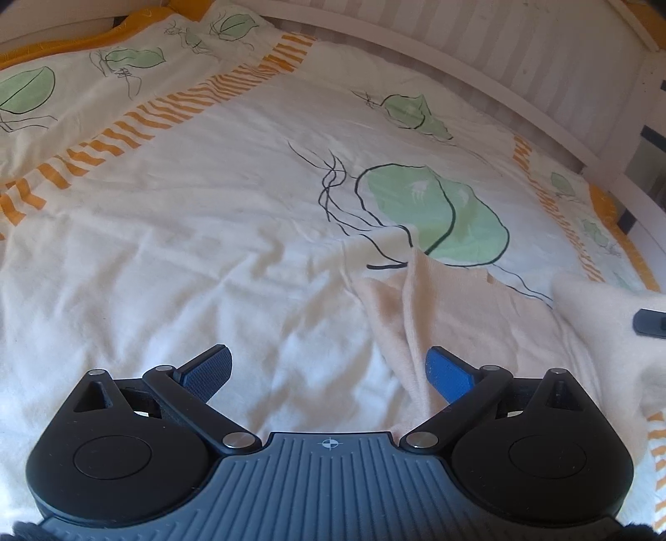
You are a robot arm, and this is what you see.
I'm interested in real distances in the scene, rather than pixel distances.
What is the Euclidean distance between the spot at pixel (455, 29) and the spot at pixel (516, 107)? Answer in a sentence.

In the real scene, the spot at pixel (455, 29) and the spot at pixel (516, 107) are separated by 369mm, point to point.

Which object lies further away from the lens, the spot at pixel (376, 409) or the spot at pixel (455, 29)? Answer in a sentence.

Seen from the camera, of the spot at pixel (376, 409) and the spot at pixel (455, 29) the further one is the spot at pixel (455, 29).

Please report the distance between the lens and the spot at pixel (448, 73). Answer in a sentence.

The spot at pixel (448, 73) appears at a camera distance of 852mm.

